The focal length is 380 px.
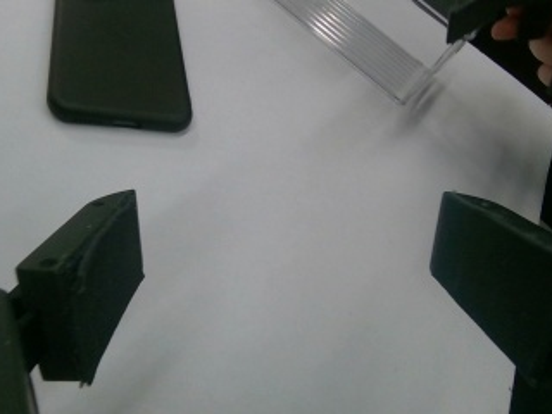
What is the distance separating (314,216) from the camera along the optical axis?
0.761 ft

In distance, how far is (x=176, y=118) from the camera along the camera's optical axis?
21.3 cm

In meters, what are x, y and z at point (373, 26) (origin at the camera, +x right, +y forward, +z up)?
(0.101, 0.399, 0.189)

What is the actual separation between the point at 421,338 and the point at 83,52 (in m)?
0.254

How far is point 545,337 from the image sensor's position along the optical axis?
72mm

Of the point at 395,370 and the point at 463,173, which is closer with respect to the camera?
the point at 395,370

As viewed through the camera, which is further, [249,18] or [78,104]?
[249,18]

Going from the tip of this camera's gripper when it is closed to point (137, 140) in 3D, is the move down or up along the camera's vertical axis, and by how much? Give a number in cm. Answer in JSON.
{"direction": "up", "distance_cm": 3.9}

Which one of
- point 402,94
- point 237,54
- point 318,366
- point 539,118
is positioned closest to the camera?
point 318,366

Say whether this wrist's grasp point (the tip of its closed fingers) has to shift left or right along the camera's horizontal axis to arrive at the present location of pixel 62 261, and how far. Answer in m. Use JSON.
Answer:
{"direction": "left", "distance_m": 0.039}

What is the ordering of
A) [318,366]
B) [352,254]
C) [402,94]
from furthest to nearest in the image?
[402,94] → [352,254] → [318,366]

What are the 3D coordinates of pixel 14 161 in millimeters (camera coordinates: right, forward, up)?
(-124, 168, 22)

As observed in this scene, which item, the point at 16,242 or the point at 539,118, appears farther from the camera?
the point at 539,118

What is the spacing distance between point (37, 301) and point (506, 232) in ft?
0.303

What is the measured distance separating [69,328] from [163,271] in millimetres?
110

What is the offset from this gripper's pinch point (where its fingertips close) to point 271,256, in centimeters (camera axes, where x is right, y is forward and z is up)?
(-0.4, 9.1, -2.5)

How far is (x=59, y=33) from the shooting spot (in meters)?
0.207

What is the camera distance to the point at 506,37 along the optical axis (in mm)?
284

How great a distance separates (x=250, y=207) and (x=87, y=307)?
0.148m

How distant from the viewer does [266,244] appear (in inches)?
8.12

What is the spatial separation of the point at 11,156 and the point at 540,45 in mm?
357

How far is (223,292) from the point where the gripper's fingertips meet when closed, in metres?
0.084

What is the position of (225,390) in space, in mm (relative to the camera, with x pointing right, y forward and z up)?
(-22, 158, -79)

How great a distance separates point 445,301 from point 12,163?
25.6 cm

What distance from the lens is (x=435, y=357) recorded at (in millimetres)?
216

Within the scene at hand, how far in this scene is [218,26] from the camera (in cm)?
29.0

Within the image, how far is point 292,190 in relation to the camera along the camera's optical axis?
23.5 cm
